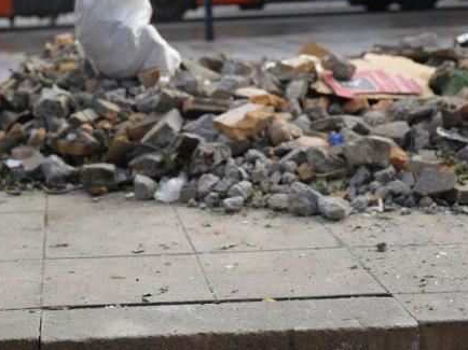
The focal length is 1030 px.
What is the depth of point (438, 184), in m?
4.322
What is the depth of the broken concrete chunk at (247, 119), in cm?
502.3
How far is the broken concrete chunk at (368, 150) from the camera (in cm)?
460.9
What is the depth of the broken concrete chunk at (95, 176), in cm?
485.5
